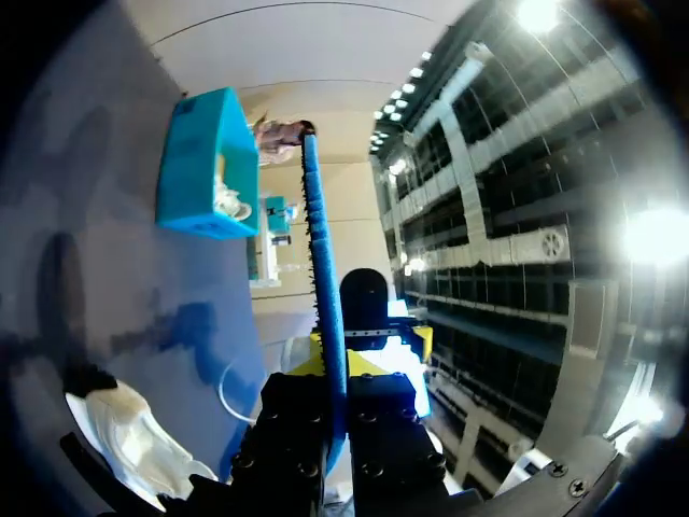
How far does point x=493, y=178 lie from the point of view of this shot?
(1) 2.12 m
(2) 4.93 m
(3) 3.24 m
3
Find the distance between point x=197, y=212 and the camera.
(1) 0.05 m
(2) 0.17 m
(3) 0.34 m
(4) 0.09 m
3
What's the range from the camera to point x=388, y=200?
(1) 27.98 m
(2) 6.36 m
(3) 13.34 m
2
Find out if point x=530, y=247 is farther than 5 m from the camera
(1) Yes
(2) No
2
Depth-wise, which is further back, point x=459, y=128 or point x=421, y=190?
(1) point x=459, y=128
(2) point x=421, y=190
2
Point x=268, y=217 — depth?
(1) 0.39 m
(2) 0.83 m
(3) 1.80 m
3
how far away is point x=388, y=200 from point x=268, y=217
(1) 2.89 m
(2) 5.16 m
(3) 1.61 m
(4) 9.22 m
2
